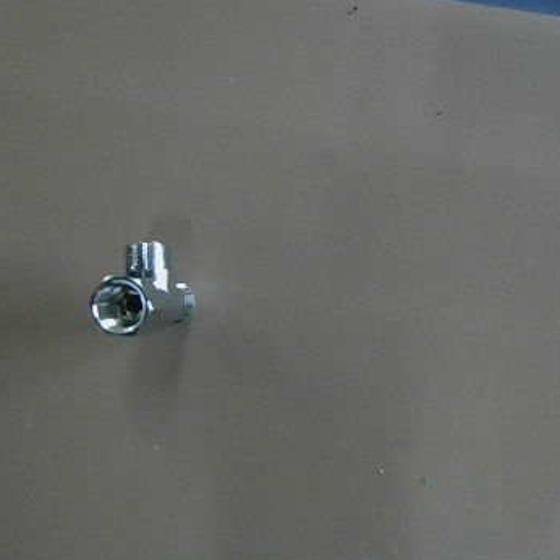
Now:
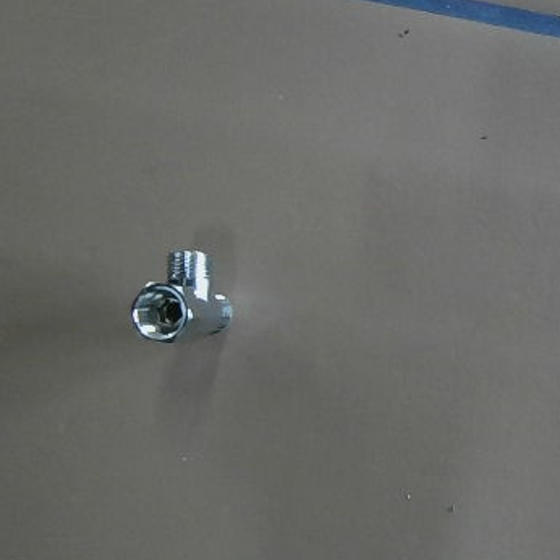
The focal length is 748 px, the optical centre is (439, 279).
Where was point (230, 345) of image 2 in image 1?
[194, 333]
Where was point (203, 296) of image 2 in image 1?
[163, 287]
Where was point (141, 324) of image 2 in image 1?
[101, 319]
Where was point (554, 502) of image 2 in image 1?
[524, 469]
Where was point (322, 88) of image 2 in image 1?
[273, 69]
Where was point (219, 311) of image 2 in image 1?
[181, 300]
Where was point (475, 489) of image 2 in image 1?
[446, 461]
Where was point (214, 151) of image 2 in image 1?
[166, 138]
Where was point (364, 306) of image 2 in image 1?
[328, 287]
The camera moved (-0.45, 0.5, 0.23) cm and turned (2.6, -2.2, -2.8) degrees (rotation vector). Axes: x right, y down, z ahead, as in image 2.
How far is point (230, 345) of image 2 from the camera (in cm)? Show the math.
In image 1: (194, 333)
Lens distortion: small
Without the rotation = (194, 333) rotated by (-2.6, 2.2, 2.8) degrees = (221, 355)
Shift in y = 355 - 345 = 10 px
Pixels from centre = 355 - 279 = 76 px
Depth = (focal length * move down - pixels from centre * move ahead) / shift = (748 * 0.5 - 76 * 0.23) / 10 = (374 - 17.48) / 10 = 356.52 / 10 = 35.7 cm
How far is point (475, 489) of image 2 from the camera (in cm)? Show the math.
In image 1: (446, 461)
Lens distortion: small
Without the rotation = (446, 461) rotated by (-2.6, 2.2, 2.8) degrees = (465, 498)
Shift in x = 465 - 475 = -10 px
Pixels from centre = 465 - 439 = 26 px
Depth = (focal length * move right - pixels from centre * move ahead) / shift = (748 * (-0.45) - 26 * 0.23) / (-10) = (-336.6 - 5.98) / (-10) = -342.58 / (-10) = 34.3 cm
